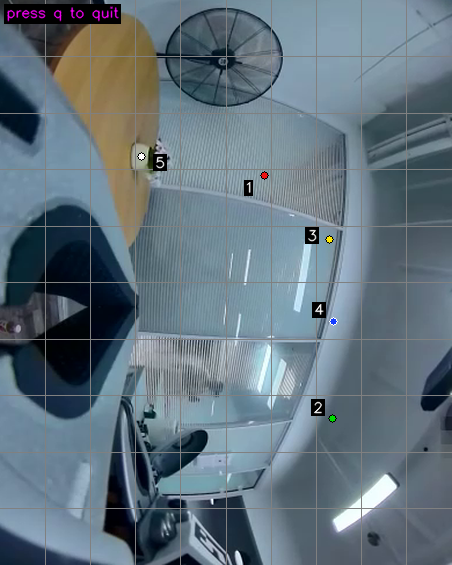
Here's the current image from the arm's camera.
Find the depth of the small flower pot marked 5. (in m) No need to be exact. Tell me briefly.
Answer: Around 0.7 m.
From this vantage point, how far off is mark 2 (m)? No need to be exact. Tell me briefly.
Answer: Mark 2 sits about 1.8 m away.
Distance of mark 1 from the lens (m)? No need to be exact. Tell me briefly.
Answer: Depth: 1.3 m.
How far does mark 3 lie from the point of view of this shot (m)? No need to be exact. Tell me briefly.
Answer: Looks like 1.5 m.
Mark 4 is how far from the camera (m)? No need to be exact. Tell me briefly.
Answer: The depth is 1.6 m.
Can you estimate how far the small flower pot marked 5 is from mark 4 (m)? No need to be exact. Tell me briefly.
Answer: About 2.0 m, straight-line.
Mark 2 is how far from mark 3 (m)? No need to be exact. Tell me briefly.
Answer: roughly 2.4 m
